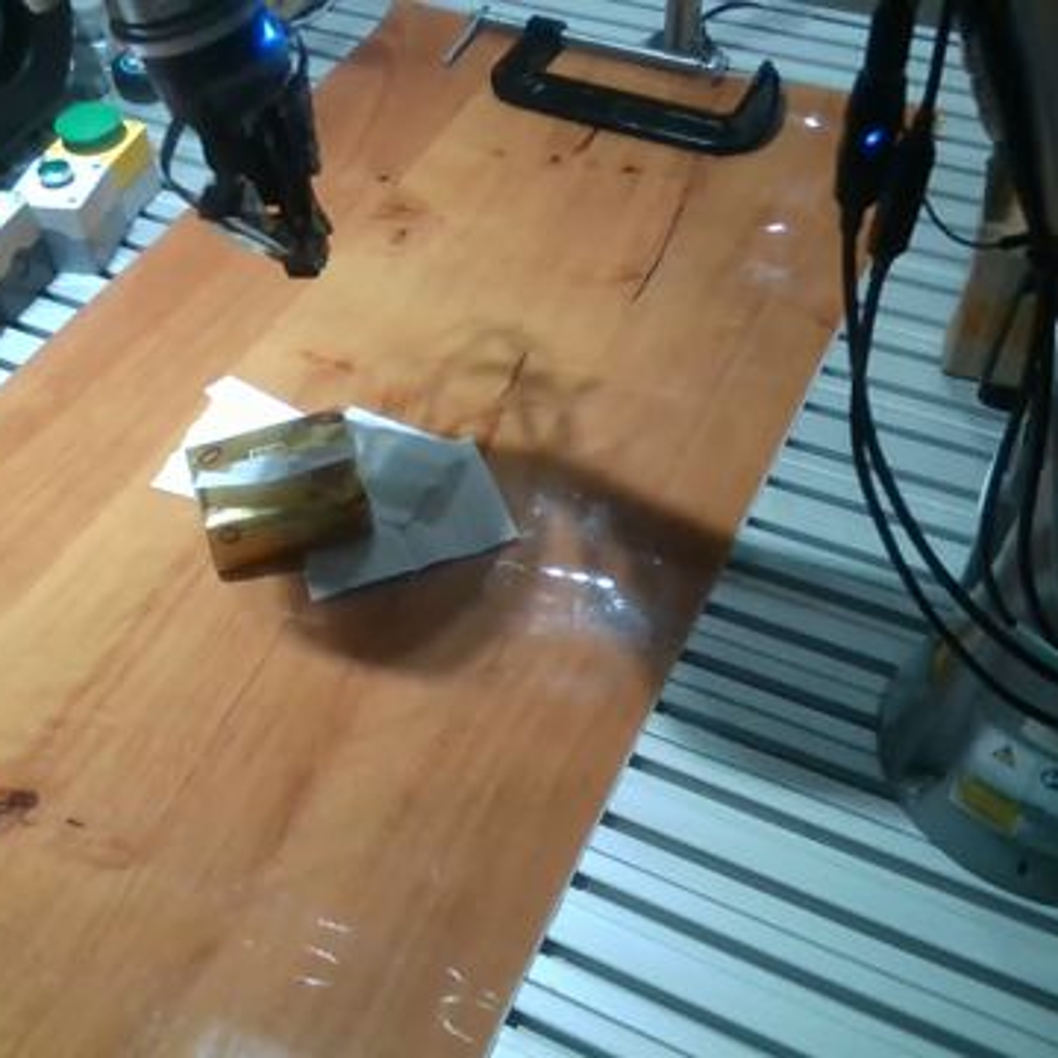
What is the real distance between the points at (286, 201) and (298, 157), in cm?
3.0
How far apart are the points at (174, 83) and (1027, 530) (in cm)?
50.3
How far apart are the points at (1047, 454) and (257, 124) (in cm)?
46.4
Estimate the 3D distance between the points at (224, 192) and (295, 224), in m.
0.065
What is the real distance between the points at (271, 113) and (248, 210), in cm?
6.6
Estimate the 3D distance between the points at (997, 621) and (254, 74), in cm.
48.6
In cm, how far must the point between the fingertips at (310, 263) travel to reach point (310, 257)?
2.2
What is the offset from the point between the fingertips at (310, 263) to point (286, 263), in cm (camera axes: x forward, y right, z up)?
-2.3, -1.2, -0.5
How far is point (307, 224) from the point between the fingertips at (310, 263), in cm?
2.6
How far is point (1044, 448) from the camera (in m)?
0.701
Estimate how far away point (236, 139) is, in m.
0.744
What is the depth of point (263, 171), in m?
0.771
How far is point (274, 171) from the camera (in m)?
0.774
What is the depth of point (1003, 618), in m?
0.698
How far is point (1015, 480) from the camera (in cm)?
71.7
